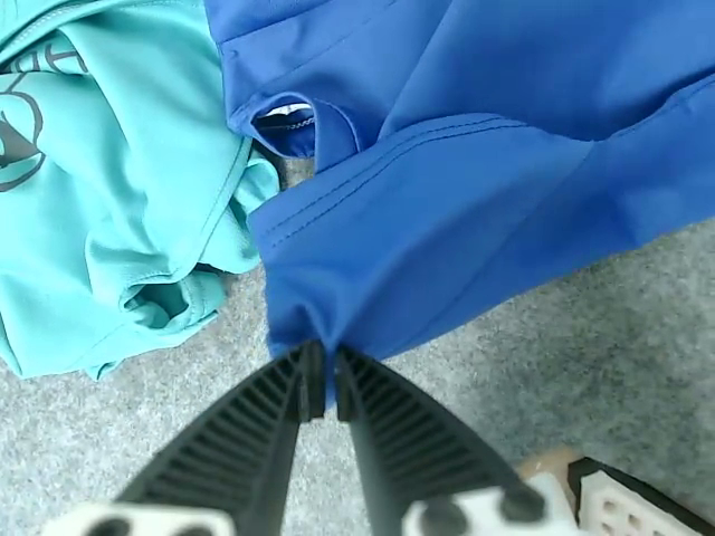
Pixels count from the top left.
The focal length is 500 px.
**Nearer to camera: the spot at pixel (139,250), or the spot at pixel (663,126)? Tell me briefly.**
Closer: the spot at pixel (663,126)

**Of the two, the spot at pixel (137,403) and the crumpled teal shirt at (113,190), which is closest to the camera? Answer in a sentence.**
I'd say the crumpled teal shirt at (113,190).

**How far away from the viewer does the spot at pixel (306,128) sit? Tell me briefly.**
0.215 meters.

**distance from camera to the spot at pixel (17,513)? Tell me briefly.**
Roughly 0.283 meters.

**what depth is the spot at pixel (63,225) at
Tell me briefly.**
Estimated at 0.224 meters.

